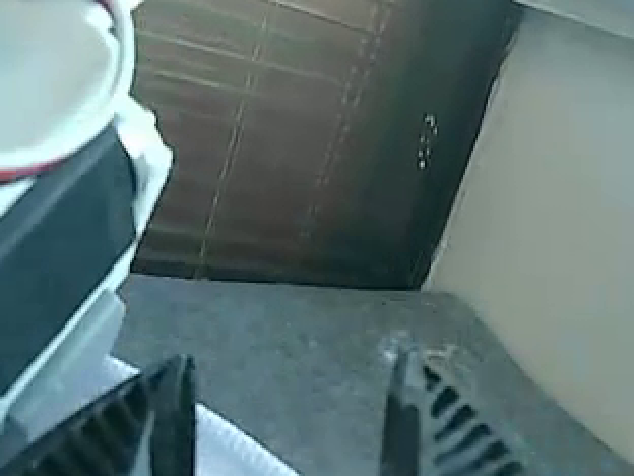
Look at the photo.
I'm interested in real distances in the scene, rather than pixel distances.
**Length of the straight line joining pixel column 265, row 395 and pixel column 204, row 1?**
~27.6 cm

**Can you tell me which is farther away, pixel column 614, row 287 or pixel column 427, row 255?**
It would be pixel column 427, row 255.

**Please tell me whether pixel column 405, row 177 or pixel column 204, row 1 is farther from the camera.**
Pixel column 405, row 177 lies farther out.

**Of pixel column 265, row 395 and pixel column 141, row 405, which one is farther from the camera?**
My answer is pixel column 265, row 395.

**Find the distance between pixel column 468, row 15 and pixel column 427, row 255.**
Best guess: 19.5 cm.

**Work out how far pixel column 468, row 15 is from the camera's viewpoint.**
About 69.4 cm from the camera.

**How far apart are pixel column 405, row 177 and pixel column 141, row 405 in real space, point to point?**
Estimated: 63.4 cm.

